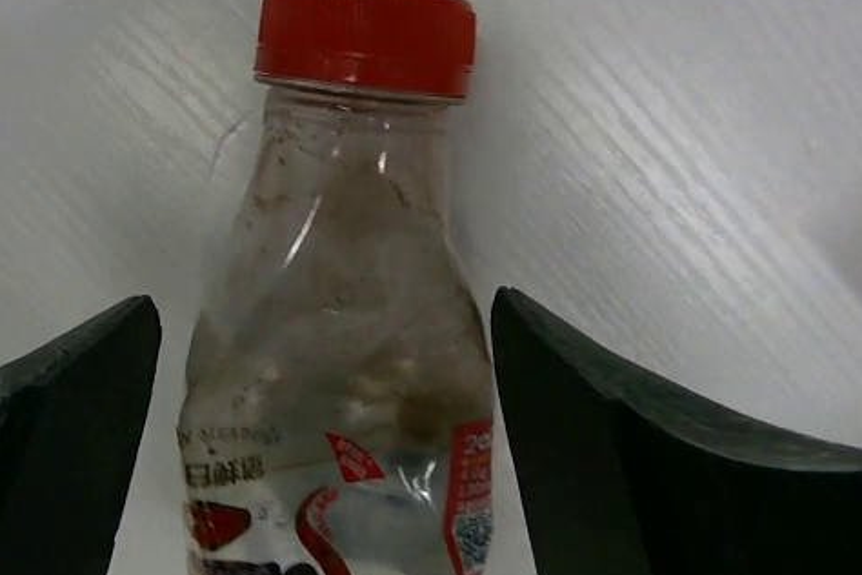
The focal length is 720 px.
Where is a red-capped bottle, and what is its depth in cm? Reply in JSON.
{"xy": [335, 417], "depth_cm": 13.0}
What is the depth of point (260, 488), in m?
0.127
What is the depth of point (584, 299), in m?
0.163
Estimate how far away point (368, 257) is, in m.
0.129
